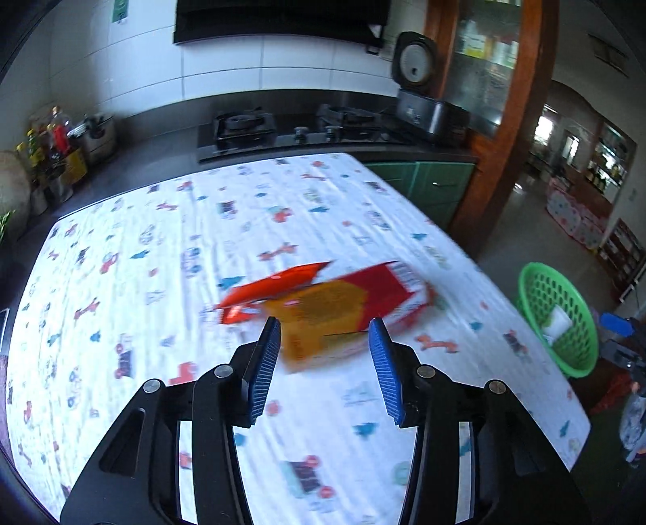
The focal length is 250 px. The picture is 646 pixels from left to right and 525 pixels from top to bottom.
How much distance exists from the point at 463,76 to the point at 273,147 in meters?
1.046

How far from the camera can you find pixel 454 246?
0.363 m

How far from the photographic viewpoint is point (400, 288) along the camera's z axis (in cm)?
20.5

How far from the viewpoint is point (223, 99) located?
2.604 ft

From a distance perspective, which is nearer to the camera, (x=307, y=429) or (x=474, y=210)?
(x=307, y=429)

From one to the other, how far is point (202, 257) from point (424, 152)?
0.796 meters

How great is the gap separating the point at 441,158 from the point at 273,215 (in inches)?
30.06

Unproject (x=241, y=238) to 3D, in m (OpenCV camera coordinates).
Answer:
(-0.115, -0.031, 0.327)

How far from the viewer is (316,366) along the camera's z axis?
213 mm

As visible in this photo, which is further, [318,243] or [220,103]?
[220,103]

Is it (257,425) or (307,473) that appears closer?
(307,473)

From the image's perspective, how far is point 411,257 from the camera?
333 millimetres

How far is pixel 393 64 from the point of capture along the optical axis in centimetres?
79.1

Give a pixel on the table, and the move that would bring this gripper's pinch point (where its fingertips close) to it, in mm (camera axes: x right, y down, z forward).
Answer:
(121, 283), offset (-267, -5, 115)

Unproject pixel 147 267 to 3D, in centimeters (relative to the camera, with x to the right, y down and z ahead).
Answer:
(-23.6, 0.9, 27.1)

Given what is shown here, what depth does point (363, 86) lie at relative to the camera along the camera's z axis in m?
0.998

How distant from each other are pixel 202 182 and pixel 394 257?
38.1 cm

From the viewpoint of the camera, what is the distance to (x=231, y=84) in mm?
770

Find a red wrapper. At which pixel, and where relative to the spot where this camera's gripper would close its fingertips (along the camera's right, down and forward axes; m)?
(279, 289), offset (-0.036, -0.013, 0.061)
